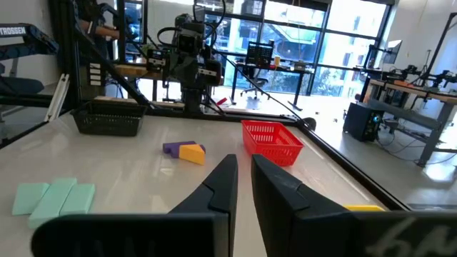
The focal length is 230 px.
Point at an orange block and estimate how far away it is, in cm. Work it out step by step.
Pixel: (191, 150)
Endpoints: (179, 154), (204, 154)
Span in the image = 204 - 179 = 25 px
Physical span ≈ 5.4 cm
Distance = focal length · physical span / span in the image = 230 · 5.4 / 25 = 49.7 cm
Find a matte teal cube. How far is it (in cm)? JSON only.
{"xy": [76, 205], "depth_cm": 30.5}
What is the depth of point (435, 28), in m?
3.390
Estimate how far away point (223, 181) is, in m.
0.076
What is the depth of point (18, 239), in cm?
26.4
